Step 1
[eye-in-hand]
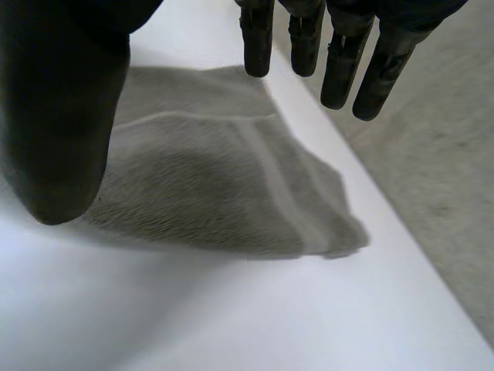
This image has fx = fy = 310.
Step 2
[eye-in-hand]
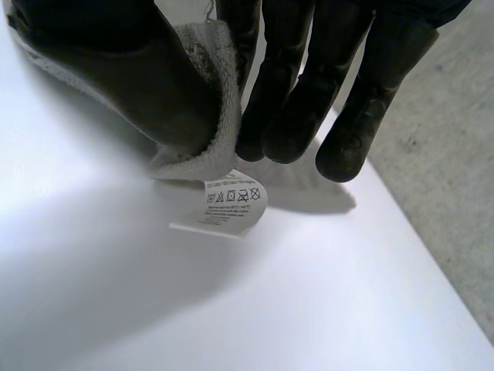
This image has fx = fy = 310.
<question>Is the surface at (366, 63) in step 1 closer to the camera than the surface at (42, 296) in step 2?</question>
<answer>no</answer>
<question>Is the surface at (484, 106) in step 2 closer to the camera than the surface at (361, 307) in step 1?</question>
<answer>no</answer>
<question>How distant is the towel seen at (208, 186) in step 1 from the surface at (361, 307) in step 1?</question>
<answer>roughly 9.0 inches</answer>
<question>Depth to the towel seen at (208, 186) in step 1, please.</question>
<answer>roughly 11.2 inches</answer>
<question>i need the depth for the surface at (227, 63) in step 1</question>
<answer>roughly 21.3 inches</answer>
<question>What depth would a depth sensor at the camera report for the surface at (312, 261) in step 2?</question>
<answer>roughly 10.8 inches</answer>
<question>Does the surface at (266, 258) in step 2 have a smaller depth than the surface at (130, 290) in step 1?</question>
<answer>no</answer>
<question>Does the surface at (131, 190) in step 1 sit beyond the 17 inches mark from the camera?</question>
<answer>no</answer>
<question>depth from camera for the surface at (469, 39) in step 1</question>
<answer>roughly 20.7 inches</answer>
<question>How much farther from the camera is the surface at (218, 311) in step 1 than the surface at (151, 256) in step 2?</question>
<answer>2.3 inches</answer>
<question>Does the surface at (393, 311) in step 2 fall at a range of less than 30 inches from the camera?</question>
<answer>yes</answer>
